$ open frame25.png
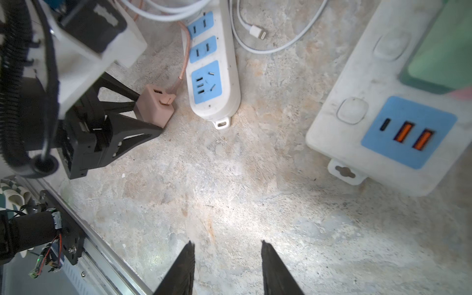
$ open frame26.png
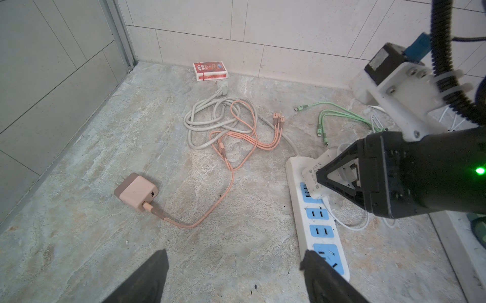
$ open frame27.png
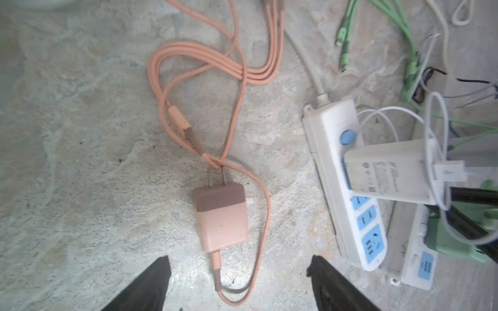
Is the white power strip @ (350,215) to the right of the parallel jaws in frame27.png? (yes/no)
yes

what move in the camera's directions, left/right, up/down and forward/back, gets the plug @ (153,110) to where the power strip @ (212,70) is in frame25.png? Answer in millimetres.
78 mm right / 27 mm up / 41 mm back

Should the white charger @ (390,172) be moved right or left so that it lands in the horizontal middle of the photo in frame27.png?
left

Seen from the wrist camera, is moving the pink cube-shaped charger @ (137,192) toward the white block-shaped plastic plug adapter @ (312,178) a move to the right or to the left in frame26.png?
right

